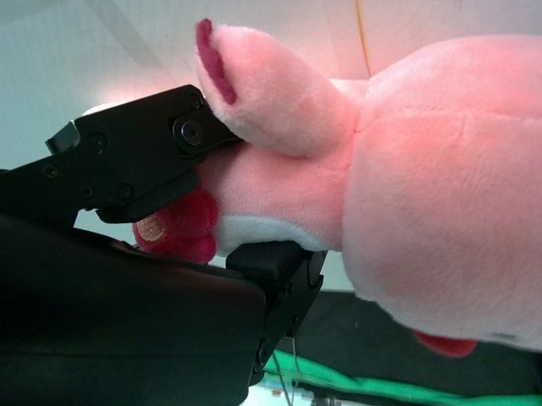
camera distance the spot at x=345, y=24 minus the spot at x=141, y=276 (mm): 60
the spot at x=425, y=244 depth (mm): 70
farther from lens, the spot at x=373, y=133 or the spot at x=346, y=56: spot at x=346, y=56
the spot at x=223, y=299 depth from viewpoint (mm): 75
